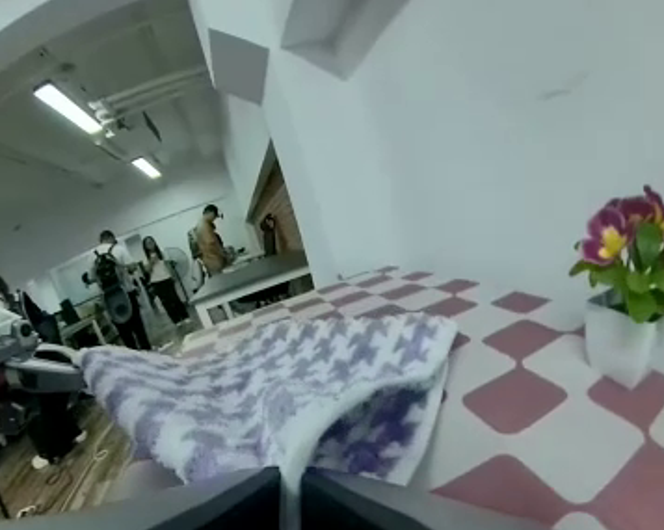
Operator: Could you check if pixel 142,224 is closer to the camera than 6 m? (yes/no)
Robot: yes
Operator: Give the depth of pixel 84,114 relative to the camera.
Robot: 2.27 m
Operator: does pixel 493,463 exceed 0.09 m in distance from the camera
(yes/no)
Robot: yes
Operator: what is distance of pixel 134,140 to the camera
Robot: 3.51 m
Operator: Work out how far pixel 218,170 is from the camera's viewpoint.
Robot: 5.12 m
